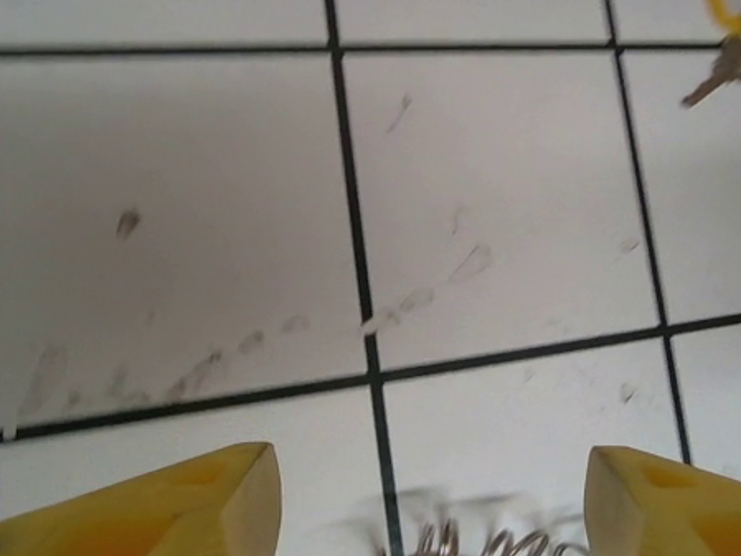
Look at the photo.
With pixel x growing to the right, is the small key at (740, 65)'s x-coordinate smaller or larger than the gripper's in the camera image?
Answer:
larger
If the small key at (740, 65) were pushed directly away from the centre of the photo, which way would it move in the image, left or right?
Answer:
right
